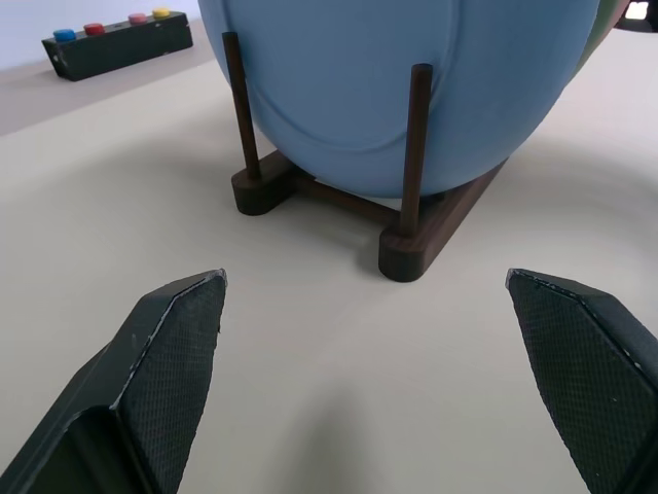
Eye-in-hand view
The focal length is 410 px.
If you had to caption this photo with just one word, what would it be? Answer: Tabletop
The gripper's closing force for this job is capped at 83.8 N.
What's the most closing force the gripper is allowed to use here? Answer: The closing force is capped at 83.8 N.
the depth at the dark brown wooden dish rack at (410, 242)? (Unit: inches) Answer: About 7.7 inches
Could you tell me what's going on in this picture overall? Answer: A gripper's two dark, textured fingers reach in from the lower corners over a pale tabletop. Ahead of them, a dark wooden stand with upright pegs holds a large, rounded light blue object. A black box with a row of colourful buttons sits farther back on the left.
